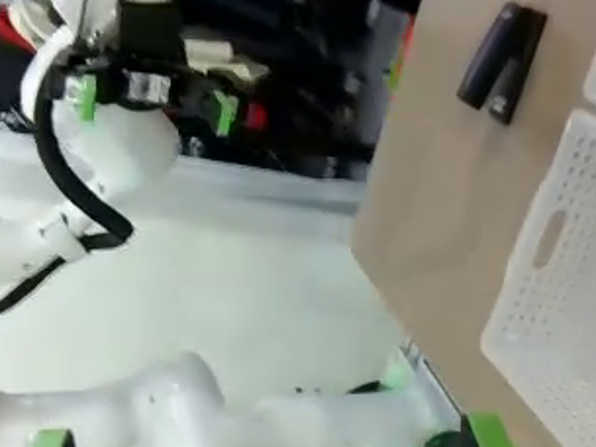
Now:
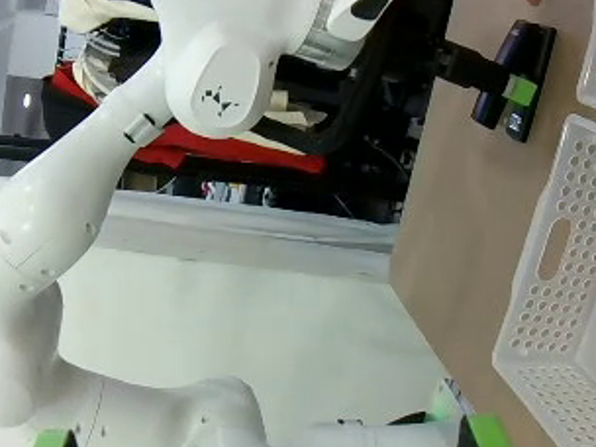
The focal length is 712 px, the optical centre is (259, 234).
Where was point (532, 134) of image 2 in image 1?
[516, 117]
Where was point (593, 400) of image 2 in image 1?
[581, 388]
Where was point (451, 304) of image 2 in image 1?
[422, 278]
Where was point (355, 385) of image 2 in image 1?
[289, 338]
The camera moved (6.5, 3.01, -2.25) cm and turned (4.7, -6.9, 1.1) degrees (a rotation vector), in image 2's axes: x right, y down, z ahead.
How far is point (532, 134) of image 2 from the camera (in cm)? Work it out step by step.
Same point in image 1: (516, 117)
Lens distortion: too large to triangulate
Depth by eye ≈ 67.0 cm
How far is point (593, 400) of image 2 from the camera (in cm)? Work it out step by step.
Same point in image 1: (581, 388)
Lens distortion: too large to triangulate
Depth by eye ≈ 50.2 cm
